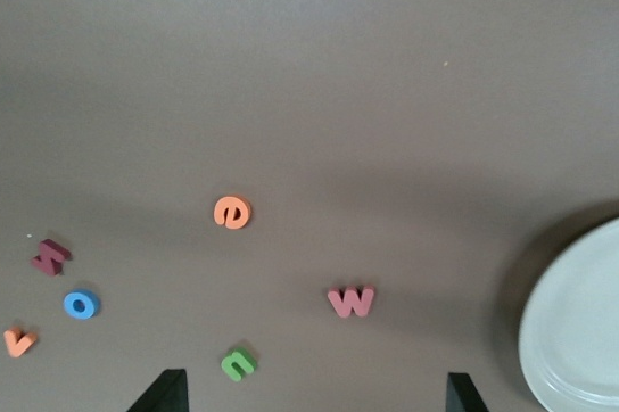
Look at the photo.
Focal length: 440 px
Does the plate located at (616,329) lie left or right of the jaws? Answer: Right.
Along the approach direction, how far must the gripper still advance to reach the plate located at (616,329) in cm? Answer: Approximately 17.6 centimetres.
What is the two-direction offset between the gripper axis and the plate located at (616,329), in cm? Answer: Right: 22.3 centimetres, then down: 4.6 centimetres.
